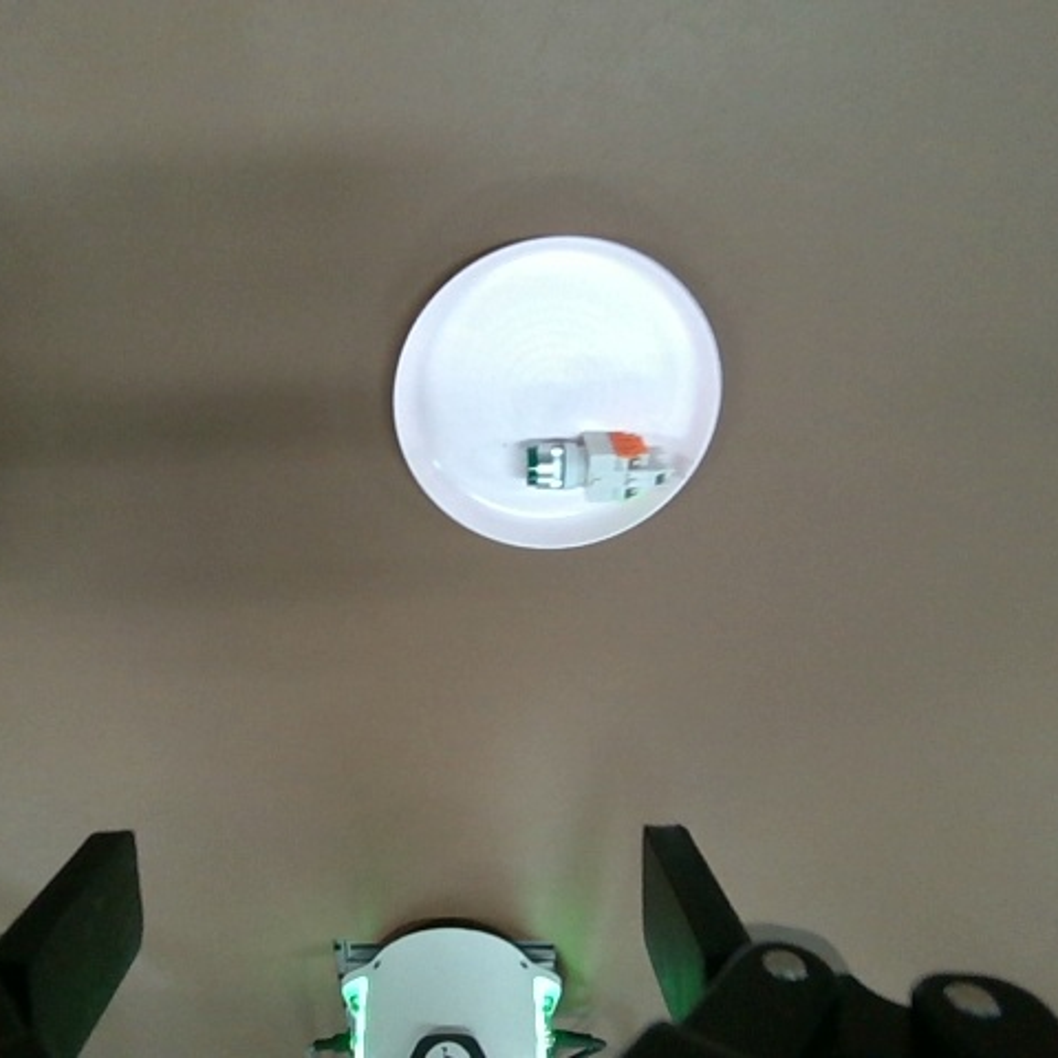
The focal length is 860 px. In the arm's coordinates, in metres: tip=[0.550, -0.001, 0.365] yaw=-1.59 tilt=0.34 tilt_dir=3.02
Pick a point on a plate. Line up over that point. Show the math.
Plate: pixel (563, 336)
Where the gripper would land: (443, 360)
Offset right in the picture ≈ 0.067 m
Offset up in the picture ≈ 0.013 m
Picture right, in the arm's axes = (cos(yaw), sin(yaw)) = (cos(-1.59), sin(-1.59)) = (-0.019, -1.000)
Picture up, in the arm's axes = (-sin(yaw), cos(yaw)) = (1.000, -0.019)
Move = offset right × picture right + offset up × picture up = 0.067 × (-0.019, -1.000) + 0.013 × (1.000, -0.019) = (0.012, -0.067) m
Goal = tip + move = (0.550, -0.001) + (0.012, -0.067) = (0.562, -0.068) m
Length of the move = √(0.012² + (-0.067)²) = 0.068 m
Lined up to begin with (within 0.02 m)? 0.068 ≥ 0.02, so no
